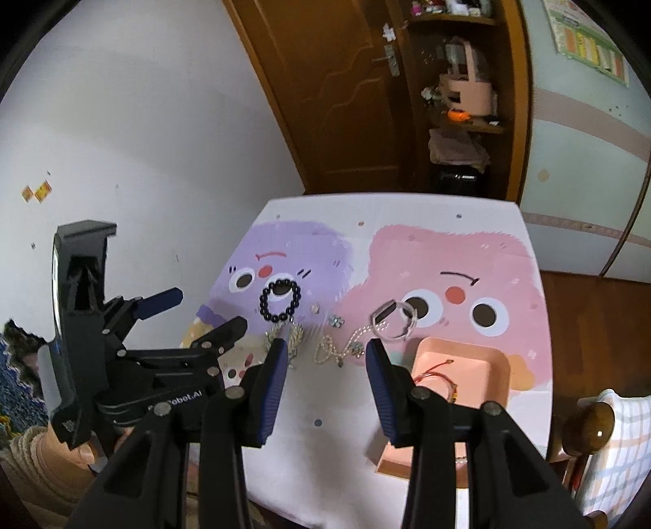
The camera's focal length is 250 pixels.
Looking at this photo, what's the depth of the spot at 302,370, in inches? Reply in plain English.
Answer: The estimated depth of the spot at 302,370 from the camera is 14.1 in.
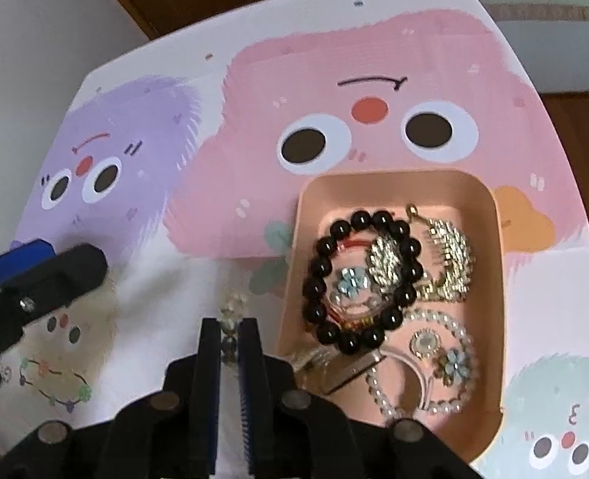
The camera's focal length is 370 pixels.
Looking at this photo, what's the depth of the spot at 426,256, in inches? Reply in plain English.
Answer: The estimated depth of the spot at 426,256 from the camera is 9.5 in.
